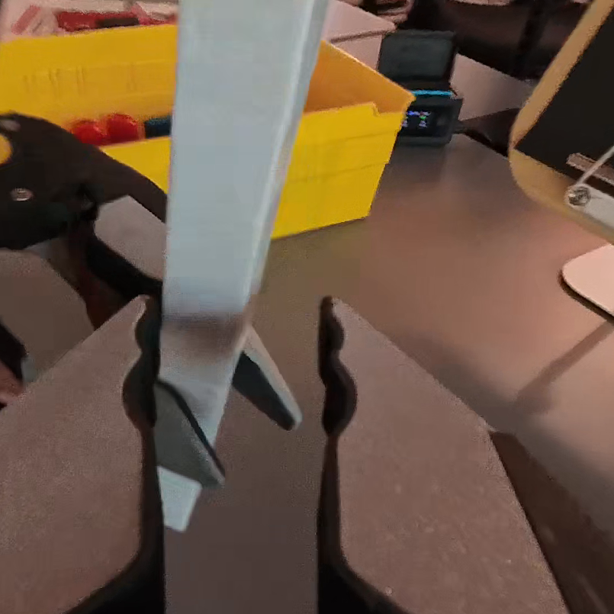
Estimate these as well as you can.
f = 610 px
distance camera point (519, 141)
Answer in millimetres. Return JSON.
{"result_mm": 436}
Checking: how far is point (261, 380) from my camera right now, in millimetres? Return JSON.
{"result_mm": 181}
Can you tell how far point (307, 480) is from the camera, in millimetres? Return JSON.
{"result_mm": 320}
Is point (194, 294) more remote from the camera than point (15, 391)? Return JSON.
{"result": false}
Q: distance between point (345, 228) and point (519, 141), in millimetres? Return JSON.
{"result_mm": 143}
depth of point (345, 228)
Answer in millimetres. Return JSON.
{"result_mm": 517}
